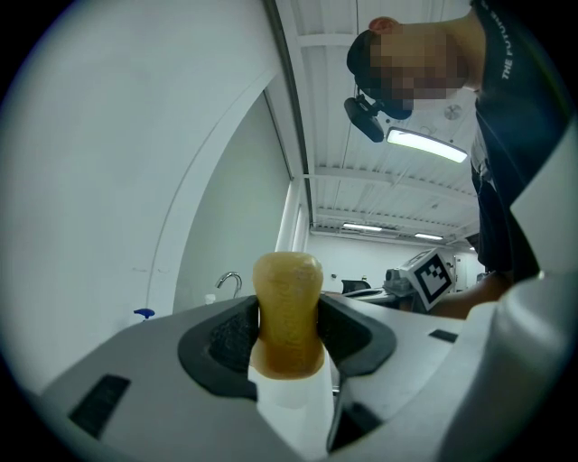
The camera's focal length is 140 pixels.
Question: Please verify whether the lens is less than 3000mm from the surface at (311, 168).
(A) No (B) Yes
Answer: (B) Yes

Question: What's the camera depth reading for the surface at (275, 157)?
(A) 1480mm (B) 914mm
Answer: (A) 1480mm

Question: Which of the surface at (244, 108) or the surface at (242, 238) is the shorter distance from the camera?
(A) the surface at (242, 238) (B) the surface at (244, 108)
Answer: (B) the surface at (244, 108)

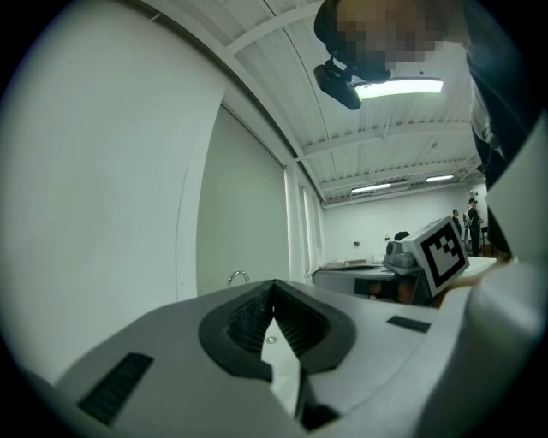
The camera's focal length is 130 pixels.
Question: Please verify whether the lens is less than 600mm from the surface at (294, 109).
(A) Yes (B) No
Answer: (B) No

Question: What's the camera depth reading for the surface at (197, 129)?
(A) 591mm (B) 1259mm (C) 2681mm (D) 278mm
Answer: (A) 591mm

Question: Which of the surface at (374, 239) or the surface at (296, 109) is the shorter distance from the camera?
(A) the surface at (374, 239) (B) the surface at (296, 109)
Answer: (B) the surface at (296, 109)

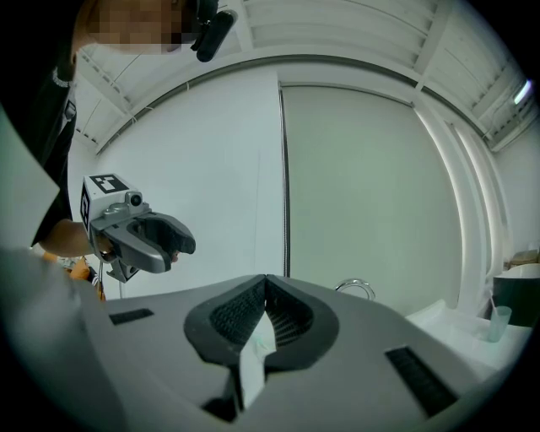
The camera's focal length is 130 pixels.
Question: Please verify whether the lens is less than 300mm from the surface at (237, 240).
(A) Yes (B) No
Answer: (B) No

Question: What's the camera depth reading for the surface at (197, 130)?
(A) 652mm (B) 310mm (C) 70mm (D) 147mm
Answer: (A) 652mm

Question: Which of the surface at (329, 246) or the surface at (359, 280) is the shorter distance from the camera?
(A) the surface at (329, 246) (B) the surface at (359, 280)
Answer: (B) the surface at (359, 280)

